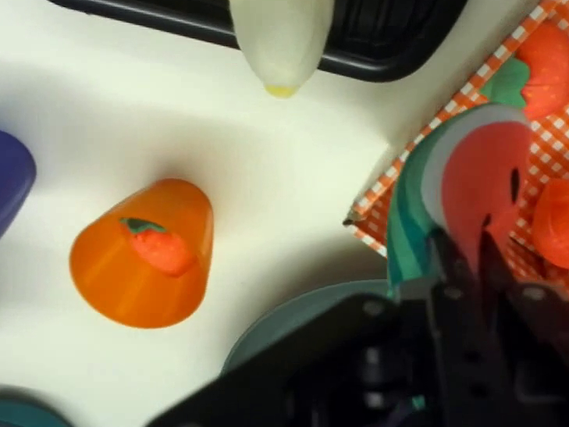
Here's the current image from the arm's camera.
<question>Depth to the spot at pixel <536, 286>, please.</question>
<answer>125 mm.</answer>
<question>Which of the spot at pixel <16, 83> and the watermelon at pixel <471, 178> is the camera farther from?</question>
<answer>The spot at pixel <16, 83>.</answer>
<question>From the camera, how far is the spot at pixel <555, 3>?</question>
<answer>228 mm.</answer>
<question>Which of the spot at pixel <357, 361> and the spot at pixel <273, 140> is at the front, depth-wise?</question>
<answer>The spot at pixel <357, 361>.</answer>
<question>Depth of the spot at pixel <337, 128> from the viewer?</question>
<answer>371 mm.</answer>
